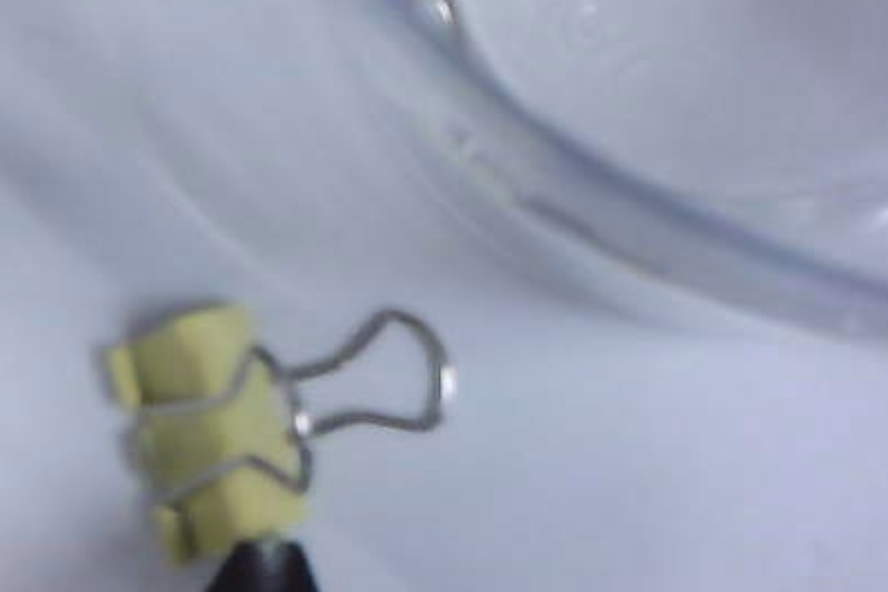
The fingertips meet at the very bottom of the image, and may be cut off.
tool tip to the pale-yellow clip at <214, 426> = 1 inch
